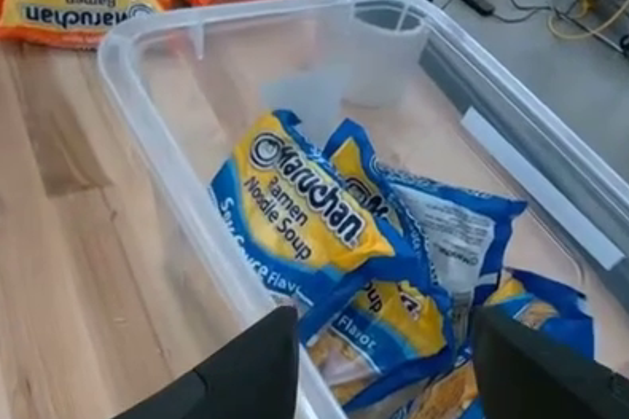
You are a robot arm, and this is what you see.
<question>Along the gripper's pointing direction, would the red-and-yellow Maruchan packet at 56,8 lie beyond a 20 centimeters advance? (yes/no)</question>
<answer>Yes.</answer>
<question>In the image from the wrist camera, what shift lines the gripper up on the red-and-yellow Maruchan packet at 56,8?</question>
<answer>Left: 23.8 centimeters, up: 8.7 centimeters.</answer>
